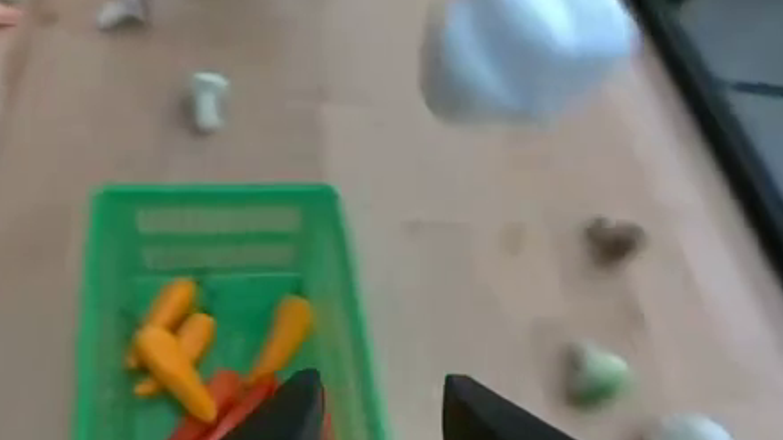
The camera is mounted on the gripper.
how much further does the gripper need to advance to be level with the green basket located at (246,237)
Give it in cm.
approx. 18.4 cm

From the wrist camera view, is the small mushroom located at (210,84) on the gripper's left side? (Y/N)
Y

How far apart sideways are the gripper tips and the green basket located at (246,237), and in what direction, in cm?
left: 5.6 cm

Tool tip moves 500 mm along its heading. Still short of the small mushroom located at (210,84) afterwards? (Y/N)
N

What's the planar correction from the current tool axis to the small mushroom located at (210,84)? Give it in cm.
left: 8.7 cm, up: 5.2 cm

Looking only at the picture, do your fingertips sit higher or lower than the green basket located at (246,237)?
lower

